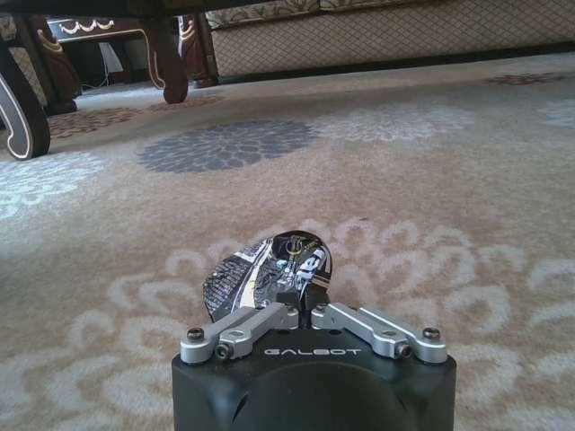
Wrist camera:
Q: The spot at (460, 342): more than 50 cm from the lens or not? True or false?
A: false
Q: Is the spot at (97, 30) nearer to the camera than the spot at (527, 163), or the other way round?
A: The spot at (527, 163) is closest.
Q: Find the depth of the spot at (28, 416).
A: Its depth is about 20 cm.
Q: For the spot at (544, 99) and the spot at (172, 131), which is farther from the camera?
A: The spot at (172, 131).
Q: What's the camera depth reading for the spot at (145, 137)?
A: The spot at (145, 137) sits about 87 cm away.
